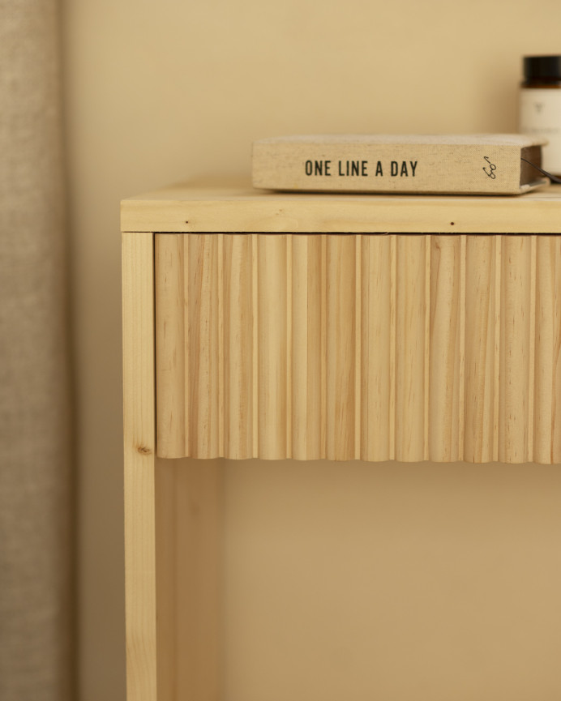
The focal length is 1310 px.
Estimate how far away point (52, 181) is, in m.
0.919
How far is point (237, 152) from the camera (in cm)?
95.6
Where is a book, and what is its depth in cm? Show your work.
Location: (400, 163)
Opposite edges: (252, 163), (539, 163)
Span in pixels = 539 - 252 = 287 px
Physical span ~ 16.2 cm
Depth = focal length * physical span / span in pixels = 1310 * 16.2 / 287 = 73.9 cm
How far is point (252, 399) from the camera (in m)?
0.723
